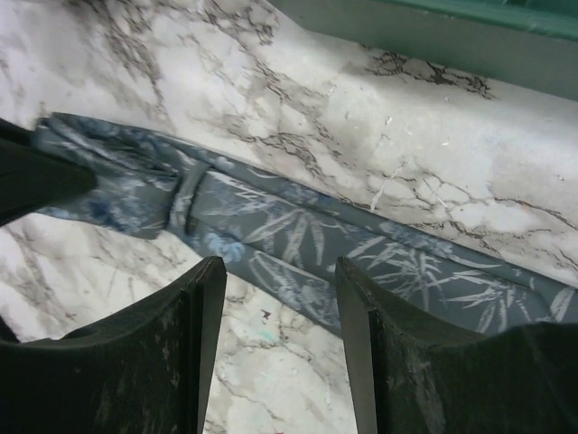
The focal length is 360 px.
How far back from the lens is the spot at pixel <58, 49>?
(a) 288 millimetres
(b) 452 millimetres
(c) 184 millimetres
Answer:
a
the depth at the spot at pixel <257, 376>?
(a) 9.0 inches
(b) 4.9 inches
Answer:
a
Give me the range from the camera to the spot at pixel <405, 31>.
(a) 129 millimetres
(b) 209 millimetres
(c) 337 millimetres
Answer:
a
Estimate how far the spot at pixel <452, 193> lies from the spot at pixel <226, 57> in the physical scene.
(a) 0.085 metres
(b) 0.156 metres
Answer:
b
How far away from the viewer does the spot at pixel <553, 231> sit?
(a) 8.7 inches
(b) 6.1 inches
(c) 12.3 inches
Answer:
b
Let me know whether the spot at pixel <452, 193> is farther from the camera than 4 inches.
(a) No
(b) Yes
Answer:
b
